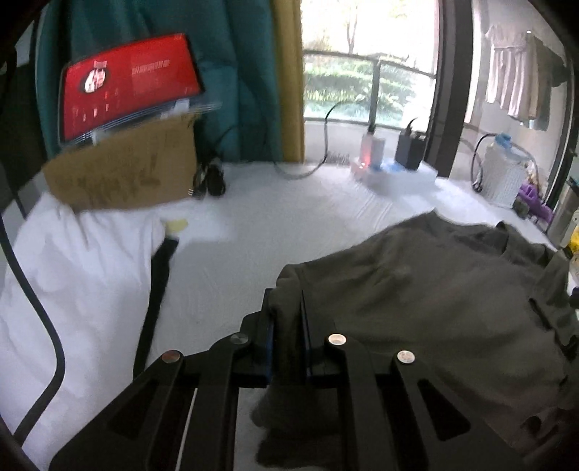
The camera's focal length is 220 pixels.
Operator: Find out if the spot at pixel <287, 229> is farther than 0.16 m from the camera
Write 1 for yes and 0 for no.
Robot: 1
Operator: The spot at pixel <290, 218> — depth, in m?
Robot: 0.289
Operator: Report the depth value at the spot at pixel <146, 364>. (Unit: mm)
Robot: 138
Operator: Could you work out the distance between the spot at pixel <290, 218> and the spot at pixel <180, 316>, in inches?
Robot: 7.0
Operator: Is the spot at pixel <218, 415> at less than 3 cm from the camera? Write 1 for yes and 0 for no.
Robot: 0
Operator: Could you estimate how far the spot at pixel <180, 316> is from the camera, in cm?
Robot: 17.8
